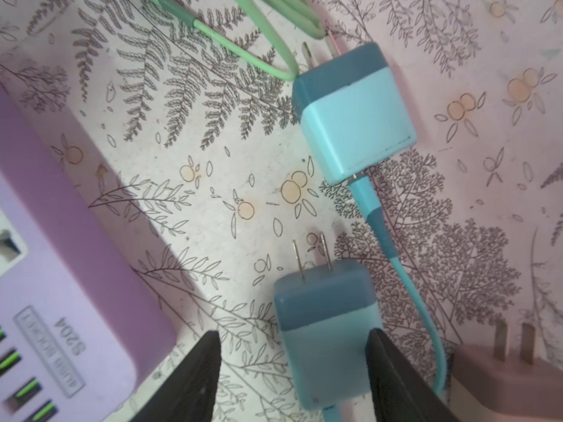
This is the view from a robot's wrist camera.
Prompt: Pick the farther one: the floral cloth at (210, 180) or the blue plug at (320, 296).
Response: floral cloth

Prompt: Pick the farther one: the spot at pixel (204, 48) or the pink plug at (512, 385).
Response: spot at pixel (204, 48)

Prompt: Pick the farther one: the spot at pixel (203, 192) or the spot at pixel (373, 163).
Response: spot at pixel (203, 192)

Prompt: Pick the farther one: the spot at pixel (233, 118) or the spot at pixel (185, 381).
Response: spot at pixel (233, 118)

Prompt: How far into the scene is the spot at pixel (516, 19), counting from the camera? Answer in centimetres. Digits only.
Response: 12.8

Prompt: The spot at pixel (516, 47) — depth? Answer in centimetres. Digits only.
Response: 12.8

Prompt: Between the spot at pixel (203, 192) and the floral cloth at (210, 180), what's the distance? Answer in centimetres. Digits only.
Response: 0.7

